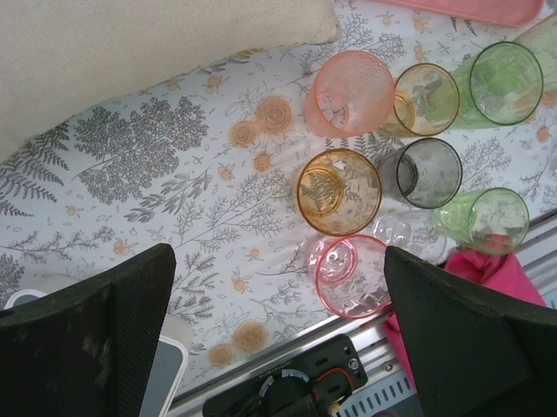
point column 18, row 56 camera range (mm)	246
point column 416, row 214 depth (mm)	428
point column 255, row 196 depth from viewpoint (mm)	402
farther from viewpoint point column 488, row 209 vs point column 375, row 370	point column 375, row 370
